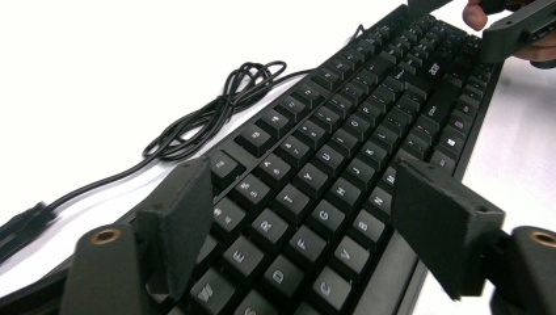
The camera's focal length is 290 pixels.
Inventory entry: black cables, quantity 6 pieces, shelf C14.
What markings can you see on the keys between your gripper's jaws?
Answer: They have white letters printed on them.
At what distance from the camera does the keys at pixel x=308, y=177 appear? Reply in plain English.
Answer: I'd say 15.7 centimeters.
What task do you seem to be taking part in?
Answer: It looks like a black computer keyboard on a white surface is being handled with grippers.
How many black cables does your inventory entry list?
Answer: 6 pieces
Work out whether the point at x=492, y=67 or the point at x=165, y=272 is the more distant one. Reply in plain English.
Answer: The farther one is the point at x=492, y=67.
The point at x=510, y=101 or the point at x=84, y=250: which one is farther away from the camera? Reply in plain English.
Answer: The point at x=510, y=101 lies farther out.
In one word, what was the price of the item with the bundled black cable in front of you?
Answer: Unknown
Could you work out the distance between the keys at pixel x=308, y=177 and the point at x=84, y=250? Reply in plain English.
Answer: That's roughly 11.5 centimeters.
